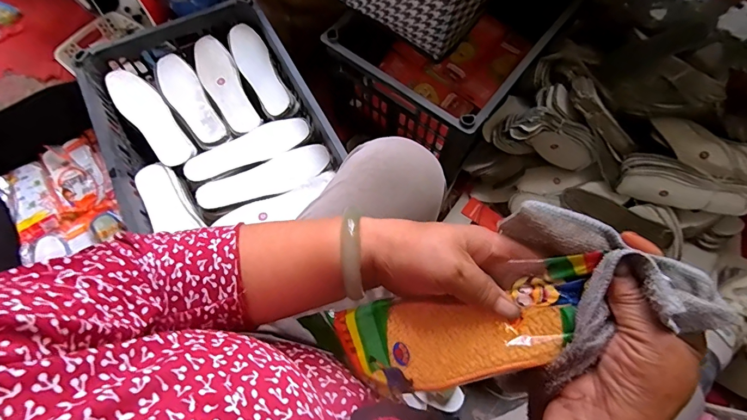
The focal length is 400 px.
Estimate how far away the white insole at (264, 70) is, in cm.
76.3
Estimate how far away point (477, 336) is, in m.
0.276
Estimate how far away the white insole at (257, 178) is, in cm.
68.1
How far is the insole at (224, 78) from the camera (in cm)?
76.2
